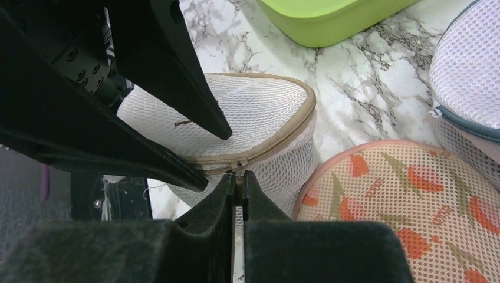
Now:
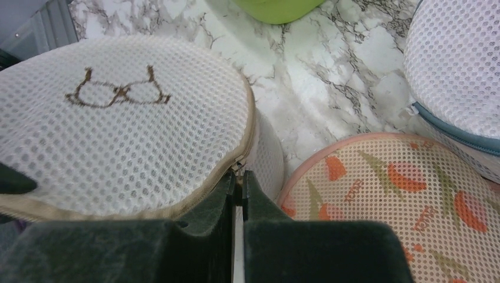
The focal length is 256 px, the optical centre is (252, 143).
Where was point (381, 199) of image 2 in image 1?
[401, 196]
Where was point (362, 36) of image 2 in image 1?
[387, 65]
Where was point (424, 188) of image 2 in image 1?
[442, 190]
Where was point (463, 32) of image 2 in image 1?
[482, 54]
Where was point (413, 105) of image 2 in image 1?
[437, 108]
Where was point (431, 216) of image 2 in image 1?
[448, 214]
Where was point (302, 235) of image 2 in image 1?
on the gripper
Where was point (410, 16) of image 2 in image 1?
[431, 53]
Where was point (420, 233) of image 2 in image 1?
[437, 227]
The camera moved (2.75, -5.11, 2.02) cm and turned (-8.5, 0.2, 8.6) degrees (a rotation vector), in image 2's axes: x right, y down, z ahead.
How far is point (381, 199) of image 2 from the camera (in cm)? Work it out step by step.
Same point in image 1: (401, 196)
Lens distortion: small
Corrected for the turn = (401, 196) rotated by (8.5, -0.2, -8.6) degrees = (401, 135)
Parallax in y = 135 - 199 = -64 px
Pixels from centre = 135 - 143 = -8 px
Depth = (focal length * move down - pixels from centre * move ahead) / parallax = (256 * (-5.11) - (-8) * 2.02) / (-64) = (-1308.16 - (-16.16)) / (-64) = -1292 / (-64) = 20.2 cm
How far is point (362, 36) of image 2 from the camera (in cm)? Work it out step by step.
Same point in image 1: (387, 65)
Lens distortion: small
Corrected for the turn = (387, 65) rotated by (8.5, -0.2, -8.6) degrees = (378, 0)
Parallax in y = 0 - 36 = -36 px
Pixels from centre = 0 - 143 = -143 px
Depth = (focal length * move down - pixels from centre * move ahead) / parallax = (256 * (-5.11) - (-143) * 2.02) / (-36) = (-1308.16 - (-288.86)) / (-36) = -1019.3 / (-36) = 28.3 cm
